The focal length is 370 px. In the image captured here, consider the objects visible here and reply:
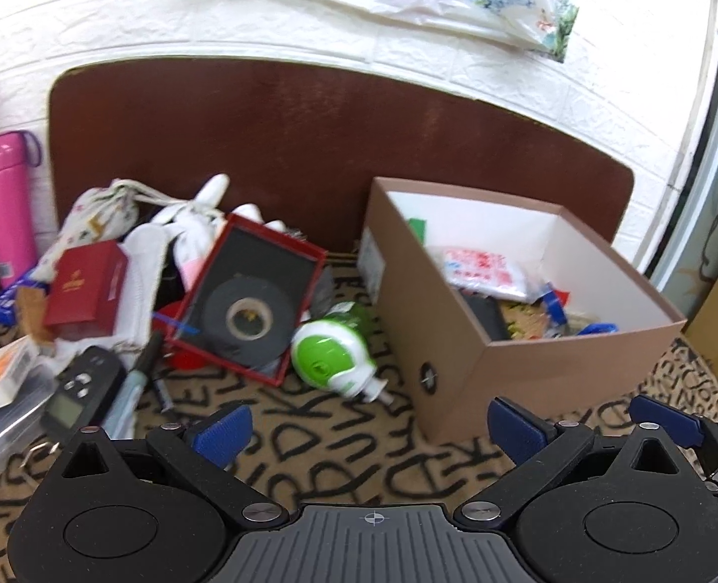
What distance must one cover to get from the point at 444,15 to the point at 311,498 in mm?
484

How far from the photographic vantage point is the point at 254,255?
34.1 centimetres

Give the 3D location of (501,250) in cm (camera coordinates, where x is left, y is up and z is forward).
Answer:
(-20.5, 6.1, 51.1)

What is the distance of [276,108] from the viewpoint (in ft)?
1.167

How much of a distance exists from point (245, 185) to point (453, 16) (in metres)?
0.312

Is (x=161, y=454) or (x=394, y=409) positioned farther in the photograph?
(x=394, y=409)

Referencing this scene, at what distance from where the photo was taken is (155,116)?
0.324 m

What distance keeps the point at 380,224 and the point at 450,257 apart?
0.320 feet

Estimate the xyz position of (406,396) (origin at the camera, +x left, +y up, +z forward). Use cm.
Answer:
(-4.2, -9.2, 31.7)

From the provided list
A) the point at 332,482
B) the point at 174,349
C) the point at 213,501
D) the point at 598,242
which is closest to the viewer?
the point at 213,501

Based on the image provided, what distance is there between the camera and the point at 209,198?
14.66 inches

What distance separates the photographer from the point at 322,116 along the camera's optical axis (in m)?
0.372

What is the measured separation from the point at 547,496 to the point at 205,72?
0.421m

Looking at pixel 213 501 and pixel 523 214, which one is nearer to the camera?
pixel 213 501

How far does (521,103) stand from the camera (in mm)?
437

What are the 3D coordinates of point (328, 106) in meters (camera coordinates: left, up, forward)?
(0.034, 0.200, 0.367)

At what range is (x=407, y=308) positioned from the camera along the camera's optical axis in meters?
0.320

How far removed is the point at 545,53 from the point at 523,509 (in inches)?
19.63

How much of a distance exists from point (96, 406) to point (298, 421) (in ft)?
0.515

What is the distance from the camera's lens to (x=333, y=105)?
0.368 metres

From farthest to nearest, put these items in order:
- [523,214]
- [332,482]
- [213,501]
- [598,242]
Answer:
[523,214], [598,242], [332,482], [213,501]

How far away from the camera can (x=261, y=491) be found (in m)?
0.217

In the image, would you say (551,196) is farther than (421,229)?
Yes
